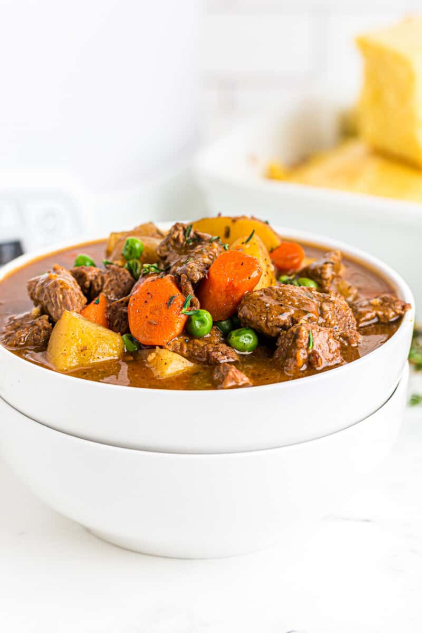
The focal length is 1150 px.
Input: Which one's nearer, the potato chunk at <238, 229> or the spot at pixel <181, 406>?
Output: the spot at pixel <181, 406>
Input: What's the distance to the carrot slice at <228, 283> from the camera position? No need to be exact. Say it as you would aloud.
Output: sixteen inches
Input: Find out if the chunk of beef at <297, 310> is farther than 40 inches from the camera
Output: nope
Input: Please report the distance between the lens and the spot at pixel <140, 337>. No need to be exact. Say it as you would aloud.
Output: sixteen inches
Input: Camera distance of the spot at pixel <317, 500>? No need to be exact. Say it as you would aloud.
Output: fifteen inches
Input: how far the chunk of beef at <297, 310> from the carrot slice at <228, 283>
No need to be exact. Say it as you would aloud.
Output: one inch
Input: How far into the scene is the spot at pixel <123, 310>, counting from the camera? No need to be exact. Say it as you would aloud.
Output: sixteen inches
